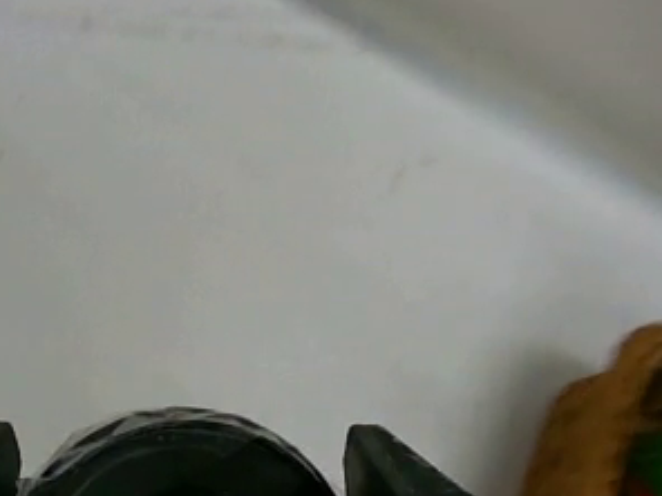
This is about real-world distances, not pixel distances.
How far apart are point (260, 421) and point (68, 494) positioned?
25.2cm

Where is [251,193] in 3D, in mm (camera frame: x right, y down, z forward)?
(-39, -26, 427)

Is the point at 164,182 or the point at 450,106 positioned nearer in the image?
the point at 164,182

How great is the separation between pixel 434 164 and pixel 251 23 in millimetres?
122

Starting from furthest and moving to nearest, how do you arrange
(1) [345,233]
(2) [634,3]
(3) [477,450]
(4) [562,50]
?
(4) [562,50] > (2) [634,3] > (1) [345,233] > (3) [477,450]

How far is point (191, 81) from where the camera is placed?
1.458 feet

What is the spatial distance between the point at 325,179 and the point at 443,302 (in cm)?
8.4

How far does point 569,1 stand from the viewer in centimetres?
48.7

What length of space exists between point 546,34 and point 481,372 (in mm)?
197

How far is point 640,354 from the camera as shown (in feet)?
1.265

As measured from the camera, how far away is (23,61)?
0.415 metres

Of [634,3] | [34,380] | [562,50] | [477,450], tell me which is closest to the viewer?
[34,380]

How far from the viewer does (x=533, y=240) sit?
476 mm

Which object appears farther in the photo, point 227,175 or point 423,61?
point 423,61

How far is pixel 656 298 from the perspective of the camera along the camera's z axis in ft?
1.604

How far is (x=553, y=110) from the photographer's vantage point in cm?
53.4

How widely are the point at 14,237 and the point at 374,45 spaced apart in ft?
0.764

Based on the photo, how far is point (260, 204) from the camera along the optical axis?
0.426 meters

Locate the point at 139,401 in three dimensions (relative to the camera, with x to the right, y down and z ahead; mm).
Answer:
(-80, 64, 357)

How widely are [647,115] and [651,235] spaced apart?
0.068 m

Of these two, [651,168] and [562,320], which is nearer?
[562,320]

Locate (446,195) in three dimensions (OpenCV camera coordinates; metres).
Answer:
(0.058, -0.026, 0.469)

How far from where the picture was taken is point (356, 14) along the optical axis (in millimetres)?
514
